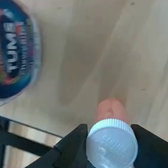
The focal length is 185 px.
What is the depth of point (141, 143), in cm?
8.5
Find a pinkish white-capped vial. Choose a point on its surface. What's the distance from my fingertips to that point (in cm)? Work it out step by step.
Where the fingertips would meet: at (112, 133), depth ≈ 11.0 cm
Pinkish white-capped vial: at (111, 142), depth ≈ 8.8 cm
Forward = object depth - fingertip depth = 8.8 - 11.0 = -2.2 cm
Right of the fingertips ≈ -0.2 cm
Down from the fingertips ≈ 0.0 cm
Total distance = √(forward² + right² + down²) = √((-2.2)² + (-0.2)² + 0.0²) = 2.2 cm
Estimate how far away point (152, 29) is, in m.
0.268
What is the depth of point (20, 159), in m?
0.358
